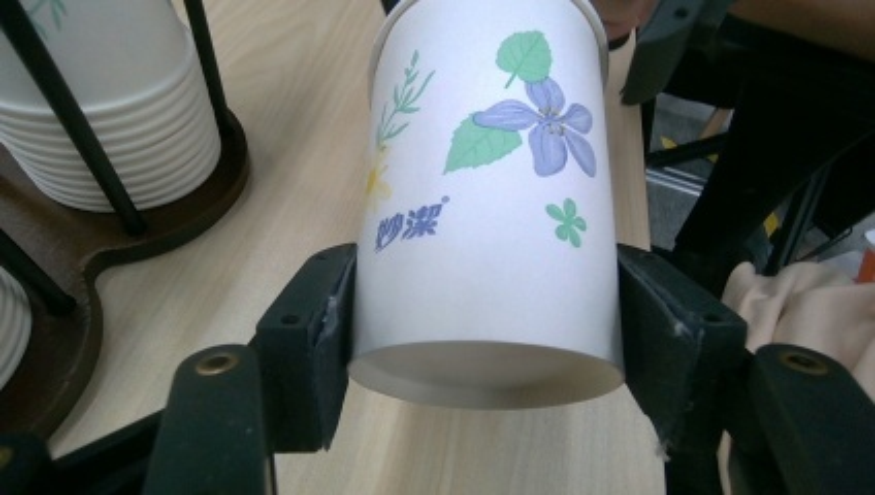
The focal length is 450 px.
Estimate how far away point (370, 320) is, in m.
0.074
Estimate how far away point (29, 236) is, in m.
0.168
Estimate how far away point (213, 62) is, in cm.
18.6
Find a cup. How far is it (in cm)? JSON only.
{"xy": [488, 316], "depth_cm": 6.5}
